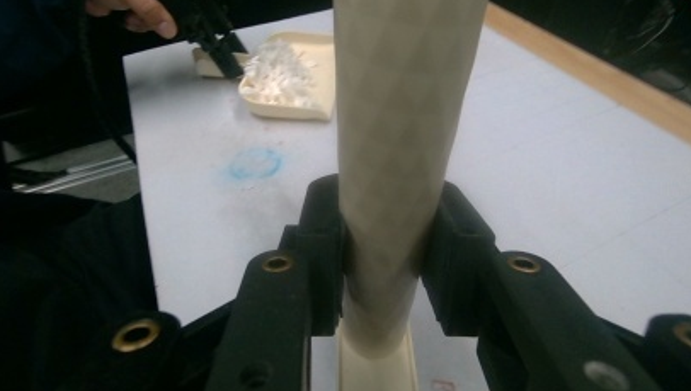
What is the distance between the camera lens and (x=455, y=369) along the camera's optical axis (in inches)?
8.69

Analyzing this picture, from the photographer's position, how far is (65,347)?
27.0cm

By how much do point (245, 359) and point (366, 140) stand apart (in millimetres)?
42

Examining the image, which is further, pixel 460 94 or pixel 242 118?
pixel 242 118

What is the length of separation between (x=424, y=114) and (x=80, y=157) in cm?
175.0

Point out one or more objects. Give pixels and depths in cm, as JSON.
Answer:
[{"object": "handle", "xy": [399, 145], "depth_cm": 6.9}, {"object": "dustpan", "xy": [283, 75], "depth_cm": 40.6}]

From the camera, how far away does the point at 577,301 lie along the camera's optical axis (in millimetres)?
60

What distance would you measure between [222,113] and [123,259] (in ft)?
0.595

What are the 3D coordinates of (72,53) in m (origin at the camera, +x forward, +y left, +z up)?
(0.386, 0.285, 0.148)

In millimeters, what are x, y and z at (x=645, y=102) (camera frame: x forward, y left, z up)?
(437, -361, 112)

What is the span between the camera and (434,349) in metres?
0.230

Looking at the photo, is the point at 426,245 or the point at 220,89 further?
the point at 220,89

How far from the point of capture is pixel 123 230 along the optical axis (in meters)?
0.379

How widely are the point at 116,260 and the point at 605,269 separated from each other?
42.2 centimetres

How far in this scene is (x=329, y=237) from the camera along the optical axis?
7.7 centimetres

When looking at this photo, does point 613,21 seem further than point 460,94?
Yes

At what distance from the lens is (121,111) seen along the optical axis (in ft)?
4.435

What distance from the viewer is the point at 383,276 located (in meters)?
0.093
